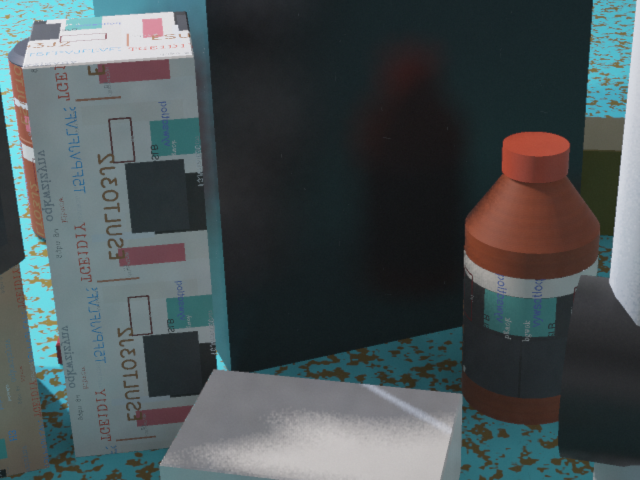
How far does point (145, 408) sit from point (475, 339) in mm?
159

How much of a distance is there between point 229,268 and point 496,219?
0.14 m

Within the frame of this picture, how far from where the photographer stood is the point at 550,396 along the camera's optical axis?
60.3cm

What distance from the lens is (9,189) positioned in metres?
0.49

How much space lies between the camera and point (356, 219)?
64.4 centimetres

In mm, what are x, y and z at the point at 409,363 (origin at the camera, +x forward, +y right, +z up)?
(663, 47, -64)

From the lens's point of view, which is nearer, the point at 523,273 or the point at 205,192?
the point at 523,273

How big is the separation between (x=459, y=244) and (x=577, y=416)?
0.27 metres

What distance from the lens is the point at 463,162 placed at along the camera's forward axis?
0.65 m

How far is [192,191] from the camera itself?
54.5 centimetres

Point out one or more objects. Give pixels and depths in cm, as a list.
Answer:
- bottle [524, 281]: 57.6 cm

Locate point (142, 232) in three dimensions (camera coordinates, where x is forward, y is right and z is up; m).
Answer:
(0.550, -0.077, 0.003)

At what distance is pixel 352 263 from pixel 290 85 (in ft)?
0.34

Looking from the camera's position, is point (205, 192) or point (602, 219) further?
point (602, 219)

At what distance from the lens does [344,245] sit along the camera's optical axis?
648 mm

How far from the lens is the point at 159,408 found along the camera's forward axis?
0.59 m

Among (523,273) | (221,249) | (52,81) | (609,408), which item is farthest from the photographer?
(221,249)

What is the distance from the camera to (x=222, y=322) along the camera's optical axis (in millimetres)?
654
